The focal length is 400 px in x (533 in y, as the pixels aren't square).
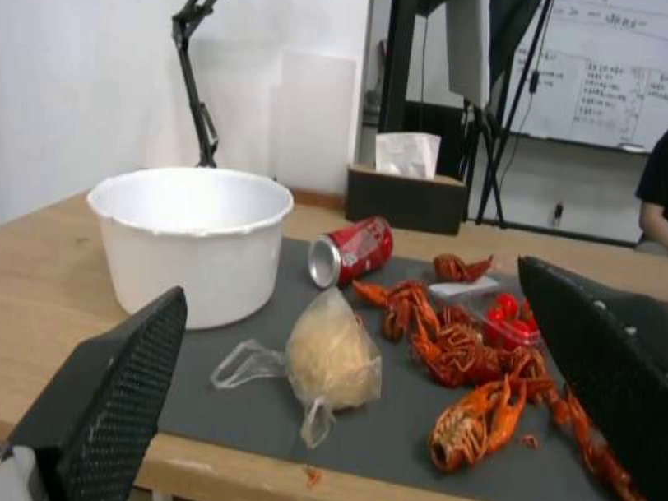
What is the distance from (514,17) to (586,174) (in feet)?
6.132

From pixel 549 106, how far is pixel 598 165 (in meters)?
0.552

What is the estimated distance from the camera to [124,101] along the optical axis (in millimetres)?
905

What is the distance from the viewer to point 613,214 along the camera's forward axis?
284.5 cm

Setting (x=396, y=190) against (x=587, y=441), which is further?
(x=396, y=190)

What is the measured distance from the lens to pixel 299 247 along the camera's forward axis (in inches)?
25.93

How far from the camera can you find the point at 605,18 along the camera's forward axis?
2.429 meters

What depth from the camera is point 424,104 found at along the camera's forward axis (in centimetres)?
282.4

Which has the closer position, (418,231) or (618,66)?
(418,231)

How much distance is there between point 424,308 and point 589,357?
38.7 cm

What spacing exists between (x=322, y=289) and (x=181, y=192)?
0.742 feet

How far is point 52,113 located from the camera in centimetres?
93.0

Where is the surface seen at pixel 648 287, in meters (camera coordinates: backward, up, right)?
(-0.700, -0.047, 0.536)

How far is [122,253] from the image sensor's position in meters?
0.397

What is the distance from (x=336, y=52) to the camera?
82.8cm

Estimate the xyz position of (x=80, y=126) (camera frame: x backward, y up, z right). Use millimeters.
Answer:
(-930, 225, -614)

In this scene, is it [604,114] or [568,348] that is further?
[604,114]

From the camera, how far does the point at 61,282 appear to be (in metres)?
0.481

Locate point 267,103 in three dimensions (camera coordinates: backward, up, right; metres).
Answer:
(-0.871, 0.242, -0.147)

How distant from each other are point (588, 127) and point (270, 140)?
8.001 feet

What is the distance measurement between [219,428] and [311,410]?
0.092 metres

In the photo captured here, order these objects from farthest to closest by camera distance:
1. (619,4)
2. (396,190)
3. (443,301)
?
(619,4) → (396,190) → (443,301)

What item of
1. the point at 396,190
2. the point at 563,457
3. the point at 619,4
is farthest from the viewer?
the point at 619,4
